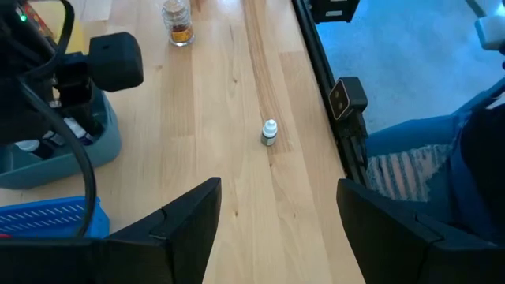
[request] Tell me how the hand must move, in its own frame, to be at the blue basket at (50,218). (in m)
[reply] Left 0.226 m, then down 0.108 m, then forward 0.126 m.
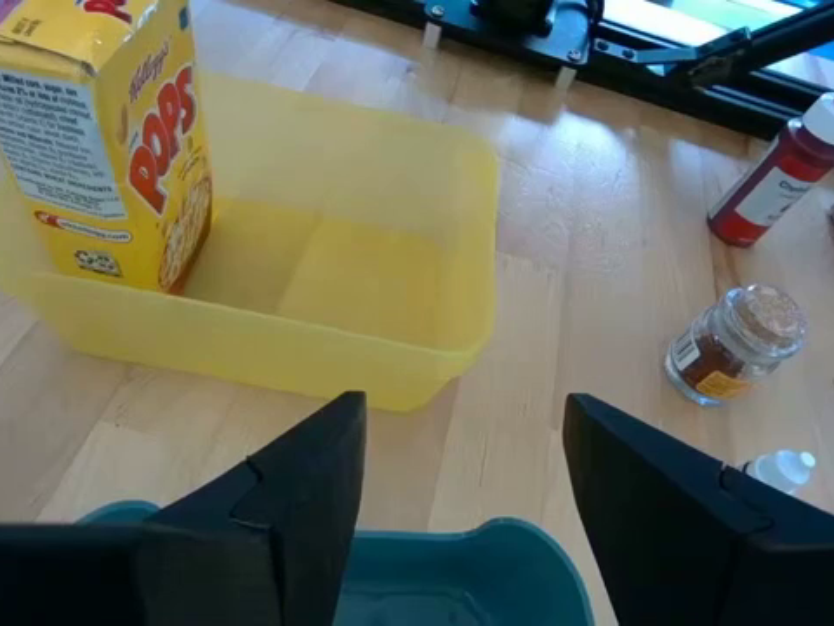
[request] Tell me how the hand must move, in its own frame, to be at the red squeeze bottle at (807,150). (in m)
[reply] Right 0.206 m, then up 0.038 m, then forward 0.223 m.
